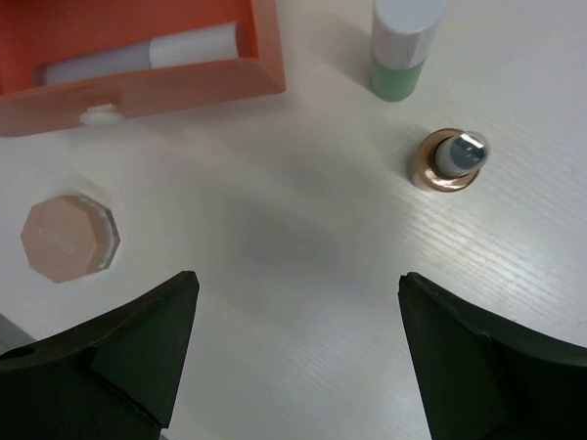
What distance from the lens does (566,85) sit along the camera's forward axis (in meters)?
0.244

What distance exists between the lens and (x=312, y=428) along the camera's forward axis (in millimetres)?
292

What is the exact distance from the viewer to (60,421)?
65mm

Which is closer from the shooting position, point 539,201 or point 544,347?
point 544,347

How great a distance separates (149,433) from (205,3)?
0.693ft

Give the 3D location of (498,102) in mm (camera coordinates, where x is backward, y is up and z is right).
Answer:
(-253, 79, 137)

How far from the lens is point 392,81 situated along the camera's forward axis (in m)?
0.221

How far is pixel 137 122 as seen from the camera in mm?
306

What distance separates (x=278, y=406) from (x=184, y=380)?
0.260 feet

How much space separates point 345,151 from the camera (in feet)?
0.902

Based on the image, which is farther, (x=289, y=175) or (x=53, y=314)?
(x=53, y=314)

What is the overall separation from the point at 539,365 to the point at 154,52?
0.664 ft

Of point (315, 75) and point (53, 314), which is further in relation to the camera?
point (53, 314)

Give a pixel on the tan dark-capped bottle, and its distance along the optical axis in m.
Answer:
(448, 159), 0.176 m

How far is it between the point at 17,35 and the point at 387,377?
0.330 metres

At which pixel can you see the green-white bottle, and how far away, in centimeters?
[405, 42], 16.4 centimeters

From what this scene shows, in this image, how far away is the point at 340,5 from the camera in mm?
270

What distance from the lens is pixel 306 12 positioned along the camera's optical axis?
27.5 centimetres

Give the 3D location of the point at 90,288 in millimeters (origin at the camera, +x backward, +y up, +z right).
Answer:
(-323, -58, -169)
